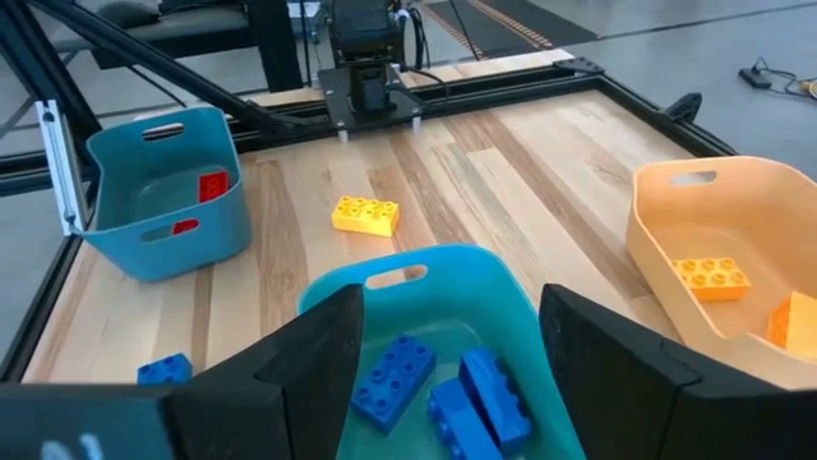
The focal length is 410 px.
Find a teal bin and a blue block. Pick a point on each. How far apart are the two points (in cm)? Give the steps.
Teal bin: pixel (162, 234), depth ≈ 36.2 cm
Blue block: pixel (387, 389), depth ≈ 28.5 cm
Gap in the image plane ≈ 23.1 cm
Depth gap = 36.2 - 28.5 = 7.7 cm
Straight-line distance = √(gap in the image plane² + depth gap²) = √(23.1² + 7.7²) = 24.3 cm
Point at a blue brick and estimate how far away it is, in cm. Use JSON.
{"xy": [169, 371], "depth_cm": 30.3}
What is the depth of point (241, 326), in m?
0.354
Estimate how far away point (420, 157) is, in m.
0.537
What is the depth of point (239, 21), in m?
0.822
